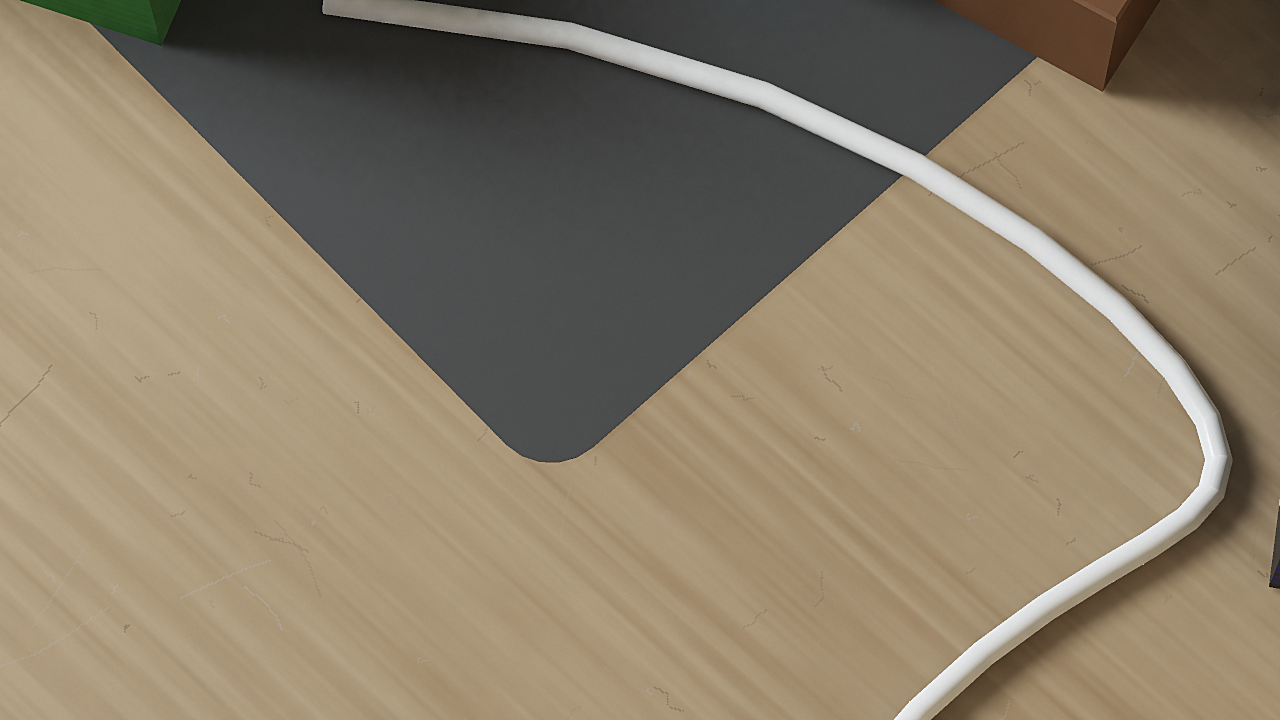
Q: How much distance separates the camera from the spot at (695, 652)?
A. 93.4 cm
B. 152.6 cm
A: A
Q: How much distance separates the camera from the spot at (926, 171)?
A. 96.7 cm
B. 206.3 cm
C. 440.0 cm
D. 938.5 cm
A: A
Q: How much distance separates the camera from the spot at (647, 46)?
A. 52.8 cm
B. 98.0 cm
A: B
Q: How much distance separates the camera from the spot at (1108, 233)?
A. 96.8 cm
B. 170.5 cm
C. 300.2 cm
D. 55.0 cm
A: A
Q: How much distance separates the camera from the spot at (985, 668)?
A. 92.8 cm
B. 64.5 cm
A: A
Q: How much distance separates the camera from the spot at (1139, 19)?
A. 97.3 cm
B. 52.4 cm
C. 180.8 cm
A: A
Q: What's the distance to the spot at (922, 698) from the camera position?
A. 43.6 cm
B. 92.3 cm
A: B
